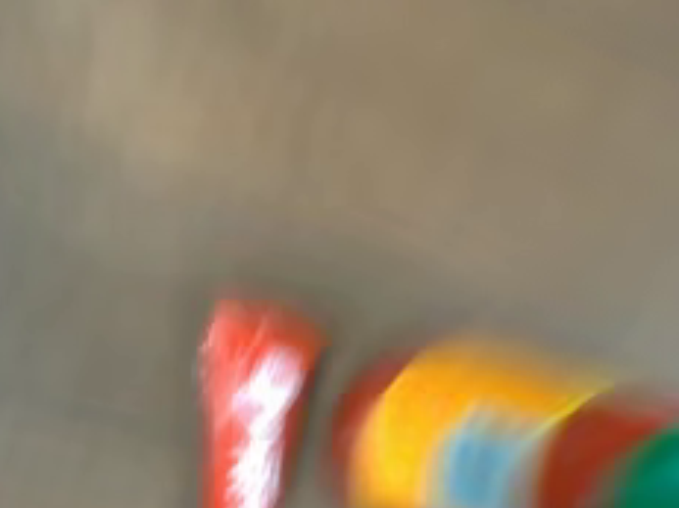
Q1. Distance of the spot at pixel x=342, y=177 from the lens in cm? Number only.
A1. 31.3

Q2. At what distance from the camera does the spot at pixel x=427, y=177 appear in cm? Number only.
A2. 32.2

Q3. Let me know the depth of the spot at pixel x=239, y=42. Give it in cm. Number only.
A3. 30.6

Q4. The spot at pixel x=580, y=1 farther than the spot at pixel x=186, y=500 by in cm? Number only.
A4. 5.7

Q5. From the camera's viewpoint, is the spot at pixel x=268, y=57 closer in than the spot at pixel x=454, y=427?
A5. no

